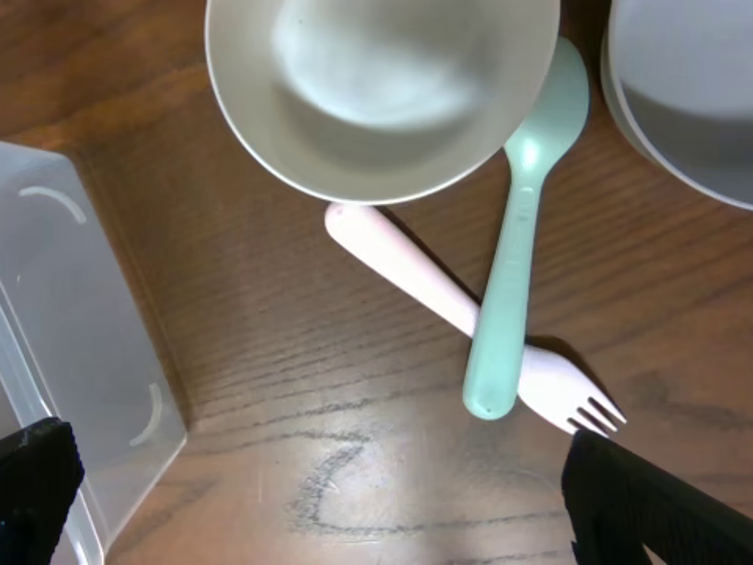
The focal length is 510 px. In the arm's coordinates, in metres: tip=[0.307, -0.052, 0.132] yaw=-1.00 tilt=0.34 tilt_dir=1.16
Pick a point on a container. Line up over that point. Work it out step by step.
Container: pixel (7, 292)
Where the gripper would land: (374, 311)
Gap right in the image ≈ -0.109 m
Gap up in the image ≈ 0.020 m
Image right, in the arm's axes = (cos(yaw), sin(yaw)) = (cos(-1.00), sin(-1.00)) = (0.540, -0.841)
Image up, in the arm's axes = (-sin(yaw), cos(yaw)) = (0.841, 0.540)
Move = gap right × image right + gap up × image up = -0.109 × (0.540, -0.841) + 0.020 × (0.841, 0.540) = (-0.042, 0.102) m
Goal = tip + move = (0.307, -0.052) + (-0.042, 0.102) = (0.265, 0.050) m
Length of the move = √((-0.042)² + 0.102²) = 0.110 m
Lined up before the move (within 0.02 m)? 0.110 ≥ 0.02, so no
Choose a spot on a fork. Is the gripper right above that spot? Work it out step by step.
Fork: pixel (560, 393)
Where the gripper would land: (374, 311)
Gap right in the image ≈ 0.080 m
Gap up in the image ≈ -0.030 m
Image right, in the arm's axes = (cos(yaw), sin(yaw)) = (cos(-1.00), sin(-1.00)) = (0.540, -0.841)
Image up, in the arm's axes = (-sin(yaw), cos(yaw)) = (0.841, 0.540)
Move = gap right × image right + gap up × image up = 0.080 × (0.540, -0.841) + (-0.030) × (0.841, 0.540) = (0.018, -0.083) m
Goal = tip + move = (0.307, -0.052) + (0.018, -0.083) = (0.325, -0.135) m
Length of the move = √(0.018² + (-0.083)²) = 0.085 m
Lined up (within 0.02 m)? 0.085 ≥ 0.02, so no
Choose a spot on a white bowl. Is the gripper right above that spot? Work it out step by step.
White bowl: pixel (375, 91)
Where the gripper would land: (374, 311)
Gap right in the image ≈ -0.002 m
Gap up in the image ≈ 0.096 m
Image right, in the arm's axes = (cos(yaw), sin(yaw)) = (cos(-1.00), sin(-1.00)) = (0.540, -0.841)
Image up, in the arm's axes = (-sin(yaw), cos(yaw)) = (0.841, 0.540)
Move = gap right × image right + gap up × image up = -0.002 × (0.540, -0.841) + 0.096 × (0.841, 0.540) = (0.080, 0.054) m
Goal = tip + move = (0.307, -0.052) + (0.080, 0.054) = (0.387, 0.002) m
Length of the move = √(0.080² + 0.054²) = 0.097 m
Lined up (within 0.02 m)? 0.097 ≥ 0.02, so no
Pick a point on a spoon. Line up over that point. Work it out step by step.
Spoon: pixel (546, 134)
Where the gripper would land: (374, 311)
Gap right in the image ≈ 0.067 m
Gap up in the image ≈ 0.077 m
Image right, in the arm's axes = (cos(yaw), sin(yaw)) = (cos(-1.00), sin(-1.00)) = (0.540, -0.841)
Image up, in the arm's axes = (-sin(yaw), cos(yaw)) = (0.841, 0.540)
Move = gap right × image right + gap up × image up = 0.067 × (0.540, -0.841) + 0.077 × (0.841, 0.540) = (0.101, -0.015) m
Goal = tip + move = (0.307, -0.052) + (0.101, -0.015) = (0.408, -0.067) m
Length of the move = √(0.101² + (-0.015)²) = 0.102 m
Lined up before the move (within 0.02 m)? 0.102 ≥ 0.02, so no
